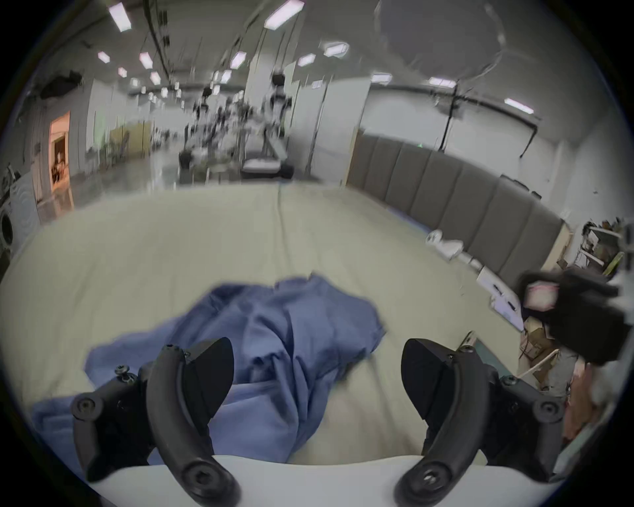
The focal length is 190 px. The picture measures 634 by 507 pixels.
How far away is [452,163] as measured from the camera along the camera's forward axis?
574mm

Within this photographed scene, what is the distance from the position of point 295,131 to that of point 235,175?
2.904 meters

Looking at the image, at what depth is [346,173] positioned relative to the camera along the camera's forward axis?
1.092 metres

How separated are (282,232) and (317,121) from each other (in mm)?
3246

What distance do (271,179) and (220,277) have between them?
2.188 meters

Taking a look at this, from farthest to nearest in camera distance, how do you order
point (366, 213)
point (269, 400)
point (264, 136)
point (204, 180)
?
point (264, 136), point (204, 180), point (366, 213), point (269, 400)

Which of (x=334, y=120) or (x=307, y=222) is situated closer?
(x=307, y=222)

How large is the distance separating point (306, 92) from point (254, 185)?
3.562 metres

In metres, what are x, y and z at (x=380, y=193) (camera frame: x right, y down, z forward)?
(0.326, -0.317, 0.907)

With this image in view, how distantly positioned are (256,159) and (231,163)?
1128 mm

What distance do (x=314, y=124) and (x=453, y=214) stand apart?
315.4 centimetres

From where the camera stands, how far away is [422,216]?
737 mm

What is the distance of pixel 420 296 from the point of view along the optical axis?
352 millimetres

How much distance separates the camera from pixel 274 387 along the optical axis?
0.487 feet

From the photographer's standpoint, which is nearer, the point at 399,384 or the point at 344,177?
the point at 399,384

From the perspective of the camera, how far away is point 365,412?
157mm

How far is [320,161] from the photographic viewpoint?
2.937 meters

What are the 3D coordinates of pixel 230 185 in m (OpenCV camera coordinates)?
(-0.383, -0.305, 0.737)

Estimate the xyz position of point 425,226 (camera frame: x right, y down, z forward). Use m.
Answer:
(0.473, -0.120, 0.730)

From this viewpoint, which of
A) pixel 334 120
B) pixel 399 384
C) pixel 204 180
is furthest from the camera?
pixel 334 120

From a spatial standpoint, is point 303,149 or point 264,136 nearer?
point 264,136

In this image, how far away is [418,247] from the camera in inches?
22.24

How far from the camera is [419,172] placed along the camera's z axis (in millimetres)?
704
